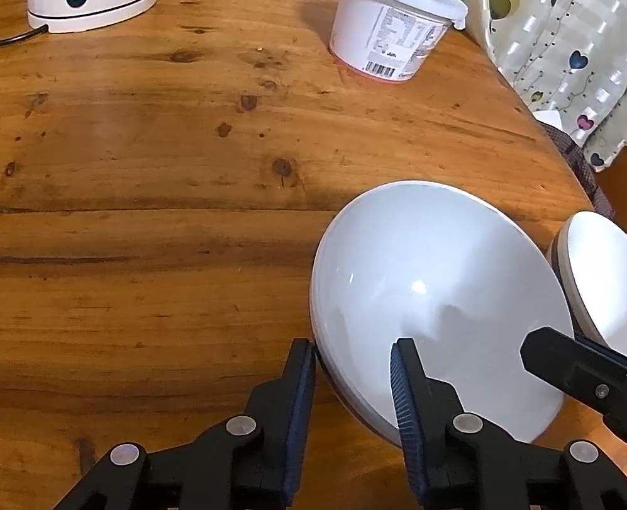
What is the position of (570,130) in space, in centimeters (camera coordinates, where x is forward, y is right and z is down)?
(74.3, 61.1, -30.3)

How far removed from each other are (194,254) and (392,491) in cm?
14.5

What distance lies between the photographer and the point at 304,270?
0.642ft

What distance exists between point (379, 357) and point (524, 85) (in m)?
0.806

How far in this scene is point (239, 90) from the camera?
258mm

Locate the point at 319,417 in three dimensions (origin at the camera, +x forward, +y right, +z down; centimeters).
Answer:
(15.8, 0.1, 7.1)

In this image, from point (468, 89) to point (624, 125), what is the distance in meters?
0.617

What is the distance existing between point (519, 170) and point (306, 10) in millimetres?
285

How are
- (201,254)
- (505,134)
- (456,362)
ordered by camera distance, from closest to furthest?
(456,362) → (201,254) → (505,134)

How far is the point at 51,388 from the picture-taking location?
0.431 ft

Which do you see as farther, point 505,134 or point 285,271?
point 505,134

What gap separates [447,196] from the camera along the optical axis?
160 millimetres

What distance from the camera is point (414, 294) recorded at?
0.563 ft

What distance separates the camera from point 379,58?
0.295 metres

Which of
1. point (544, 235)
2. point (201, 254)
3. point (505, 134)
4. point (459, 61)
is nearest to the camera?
point (201, 254)

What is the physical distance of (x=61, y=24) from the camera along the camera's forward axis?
24.5cm

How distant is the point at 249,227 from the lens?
0.200 meters

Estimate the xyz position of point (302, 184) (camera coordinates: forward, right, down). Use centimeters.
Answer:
(22.6, -0.7, -4.2)

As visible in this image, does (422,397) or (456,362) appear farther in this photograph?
(456,362)

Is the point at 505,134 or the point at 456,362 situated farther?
the point at 505,134

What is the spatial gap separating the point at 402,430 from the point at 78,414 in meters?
0.129

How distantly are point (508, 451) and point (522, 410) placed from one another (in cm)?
7.8

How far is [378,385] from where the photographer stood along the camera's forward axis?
5.54 inches
